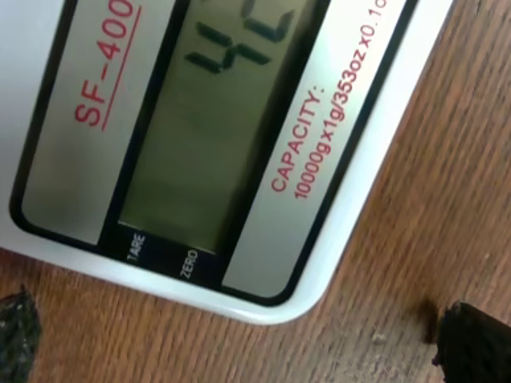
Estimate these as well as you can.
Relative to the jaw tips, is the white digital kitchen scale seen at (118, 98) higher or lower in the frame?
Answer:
higher
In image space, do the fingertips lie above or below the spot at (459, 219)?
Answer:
below
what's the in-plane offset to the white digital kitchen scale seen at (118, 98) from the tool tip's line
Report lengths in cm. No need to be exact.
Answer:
left by 2, up by 5
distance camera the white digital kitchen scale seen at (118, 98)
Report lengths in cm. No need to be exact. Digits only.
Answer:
7
